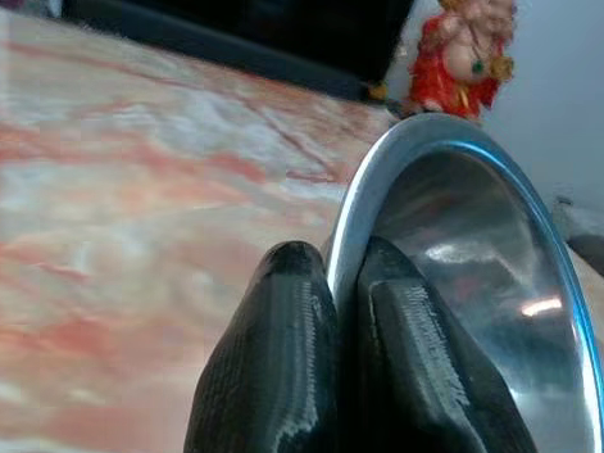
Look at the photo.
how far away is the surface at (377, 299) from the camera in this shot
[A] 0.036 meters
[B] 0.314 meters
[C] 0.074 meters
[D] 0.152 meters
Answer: C
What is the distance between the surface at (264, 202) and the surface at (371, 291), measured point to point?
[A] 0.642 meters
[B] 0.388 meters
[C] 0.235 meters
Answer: B
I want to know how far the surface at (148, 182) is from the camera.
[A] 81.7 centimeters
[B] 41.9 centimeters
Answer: B
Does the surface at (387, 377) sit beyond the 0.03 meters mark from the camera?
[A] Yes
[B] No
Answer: A
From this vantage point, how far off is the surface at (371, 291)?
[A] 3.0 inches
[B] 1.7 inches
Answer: A
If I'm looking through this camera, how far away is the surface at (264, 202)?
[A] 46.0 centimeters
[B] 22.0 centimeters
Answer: A
